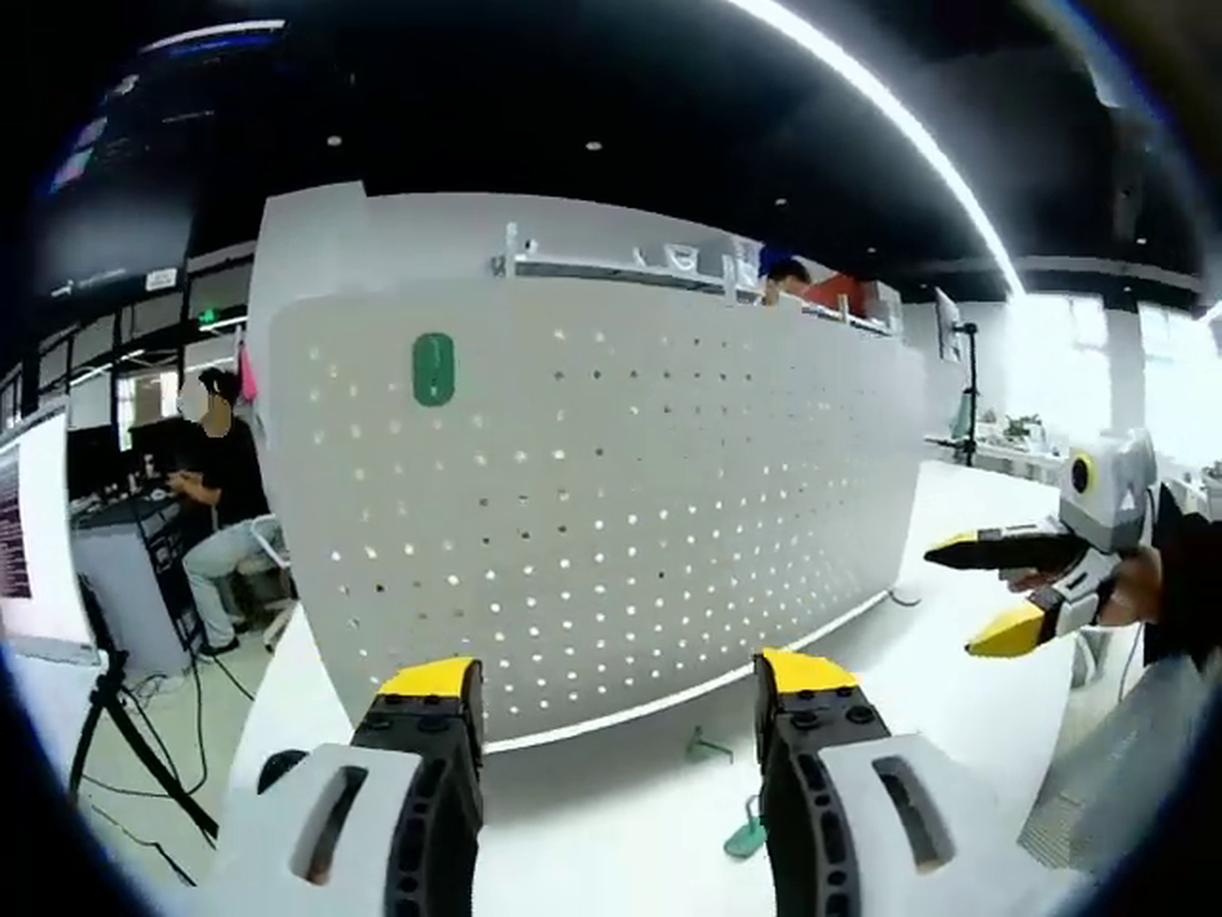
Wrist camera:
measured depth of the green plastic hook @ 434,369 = 21.6 centimetres
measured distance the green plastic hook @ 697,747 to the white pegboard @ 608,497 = 23.7 centimetres
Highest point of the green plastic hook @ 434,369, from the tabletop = 32.9 centimetres
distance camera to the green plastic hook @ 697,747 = 28.8 centimetres
